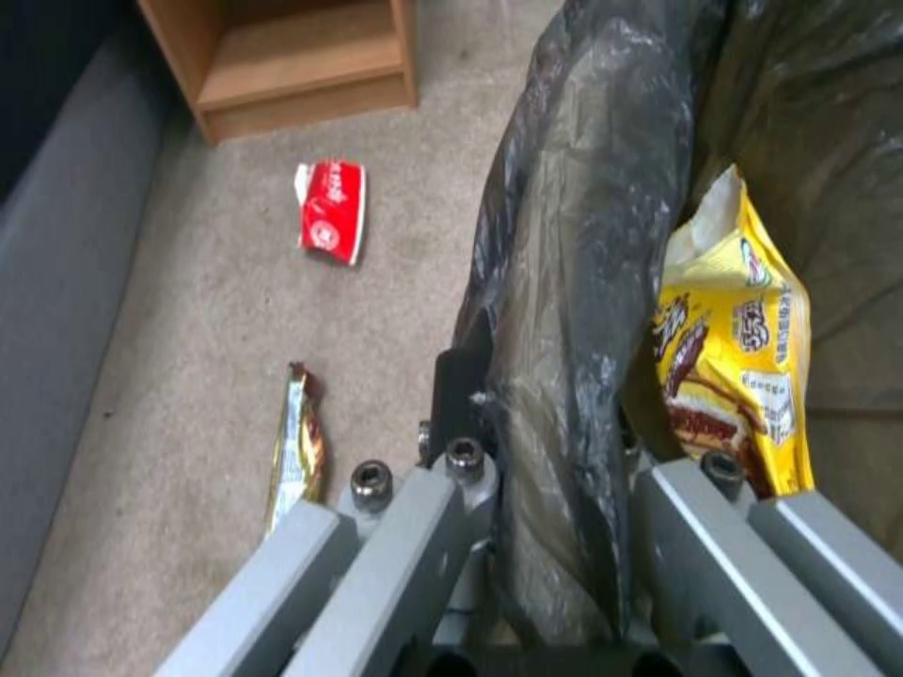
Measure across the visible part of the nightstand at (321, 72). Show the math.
True size: about 41.7 cm
Edge pixels: (173, 72), (416, 72)
Apparent size = 416 - 173 = 243 px
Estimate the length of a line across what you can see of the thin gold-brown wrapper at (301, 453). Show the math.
True size: about 6.6 cm
Edge pixels: (273, 450), (326, 456)
Apparent size = sqrt((326 - 273)^2 + (456 - 450)^2) = 53 px
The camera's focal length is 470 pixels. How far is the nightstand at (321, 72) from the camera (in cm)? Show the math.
Distance = focal length * true size / apparent size = 470 * 41.7 / 243 = 80.7 cm
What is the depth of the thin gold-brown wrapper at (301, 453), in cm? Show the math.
Distance = focal length * true size / apparent size = 470 * 6.6 / 53 = 58.5 cm
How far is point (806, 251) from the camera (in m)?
0.233
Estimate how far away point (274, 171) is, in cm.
83.6
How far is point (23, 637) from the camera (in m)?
0.512
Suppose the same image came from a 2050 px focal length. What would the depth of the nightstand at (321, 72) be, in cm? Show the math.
Distance = focal length * true size / apparent size = 2050 * 41.7 / 243 = 351.8 cm
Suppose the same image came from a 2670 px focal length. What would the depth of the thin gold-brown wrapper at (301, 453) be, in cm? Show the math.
Distance = focal length * true size / apparent size = 2670 * 6.6 / 53 = 332.5 cm
